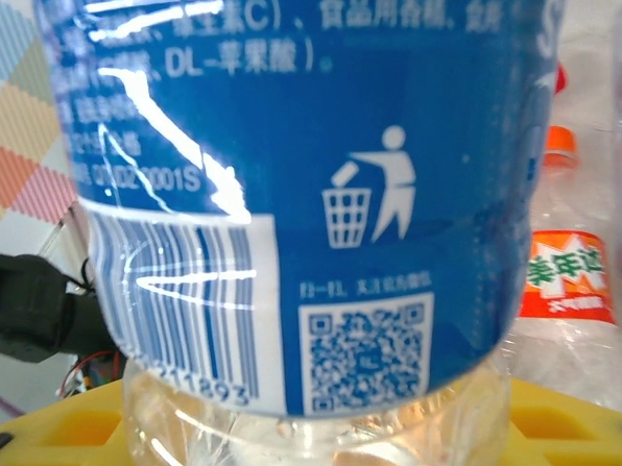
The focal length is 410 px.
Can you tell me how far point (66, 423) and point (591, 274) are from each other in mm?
201

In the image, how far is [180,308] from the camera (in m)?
0.056

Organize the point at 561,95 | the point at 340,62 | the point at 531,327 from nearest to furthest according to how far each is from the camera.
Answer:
the point at 340,62, the point at 531,327, the point at 561,95

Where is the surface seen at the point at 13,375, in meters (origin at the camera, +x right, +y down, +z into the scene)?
(-0.433, 0.208, 0.587)

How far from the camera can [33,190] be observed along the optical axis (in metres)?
0.631

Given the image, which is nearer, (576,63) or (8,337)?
(576,63)

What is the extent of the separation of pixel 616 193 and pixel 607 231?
0.75 inches

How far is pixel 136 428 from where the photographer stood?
0.207 ft

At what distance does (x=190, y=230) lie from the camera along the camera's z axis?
0.175 ft

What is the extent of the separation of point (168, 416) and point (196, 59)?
51 mm

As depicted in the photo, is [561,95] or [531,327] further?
[561,95]

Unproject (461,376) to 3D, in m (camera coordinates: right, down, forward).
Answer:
(0.023, 0.022, 0.063)

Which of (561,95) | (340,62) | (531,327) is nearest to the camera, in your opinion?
(340,62)

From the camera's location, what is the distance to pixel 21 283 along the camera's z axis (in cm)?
36.4

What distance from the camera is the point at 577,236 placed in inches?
7.41

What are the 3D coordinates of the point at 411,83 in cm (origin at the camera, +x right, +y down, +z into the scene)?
(1.2, -1.8, 4.8)

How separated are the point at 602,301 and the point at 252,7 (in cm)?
19.6

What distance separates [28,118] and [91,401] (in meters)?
0.656

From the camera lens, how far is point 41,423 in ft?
0.213

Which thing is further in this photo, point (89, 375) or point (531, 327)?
point (89, 375)

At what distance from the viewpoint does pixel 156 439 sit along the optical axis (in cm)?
6.0

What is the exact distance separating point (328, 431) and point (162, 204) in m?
0.037

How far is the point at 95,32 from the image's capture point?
51mm
